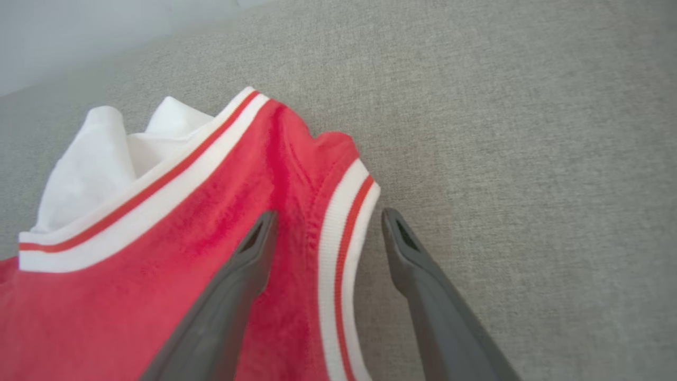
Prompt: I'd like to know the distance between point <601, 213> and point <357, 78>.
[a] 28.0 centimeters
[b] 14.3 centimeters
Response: b

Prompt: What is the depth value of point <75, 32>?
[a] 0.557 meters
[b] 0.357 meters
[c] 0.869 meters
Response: b

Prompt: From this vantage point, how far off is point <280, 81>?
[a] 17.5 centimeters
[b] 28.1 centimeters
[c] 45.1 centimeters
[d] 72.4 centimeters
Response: a

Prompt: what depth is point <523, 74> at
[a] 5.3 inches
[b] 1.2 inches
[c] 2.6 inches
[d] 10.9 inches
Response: a

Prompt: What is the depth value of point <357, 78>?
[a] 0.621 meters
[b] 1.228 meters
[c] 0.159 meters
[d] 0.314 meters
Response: c

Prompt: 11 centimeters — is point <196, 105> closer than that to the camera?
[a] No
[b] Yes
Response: a

